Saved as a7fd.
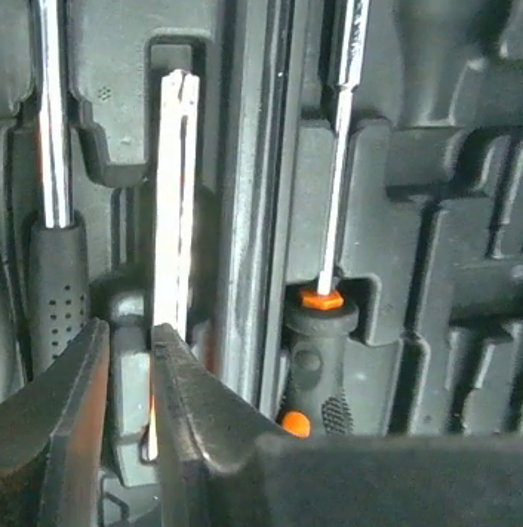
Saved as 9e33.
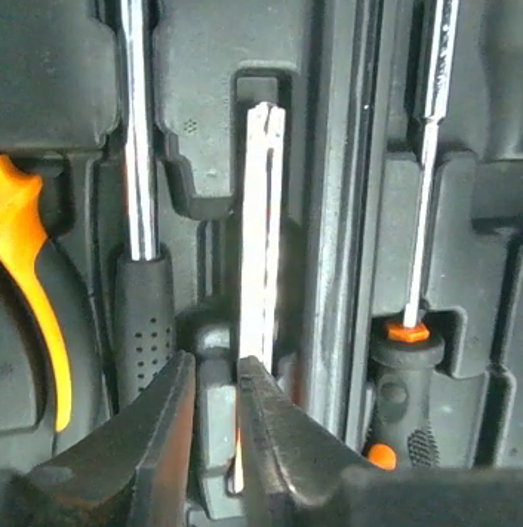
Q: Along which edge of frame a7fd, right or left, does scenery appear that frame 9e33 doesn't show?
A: right
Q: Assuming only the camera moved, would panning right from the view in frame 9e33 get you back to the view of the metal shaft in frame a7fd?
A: yes
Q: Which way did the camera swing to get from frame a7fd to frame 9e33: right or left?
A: left
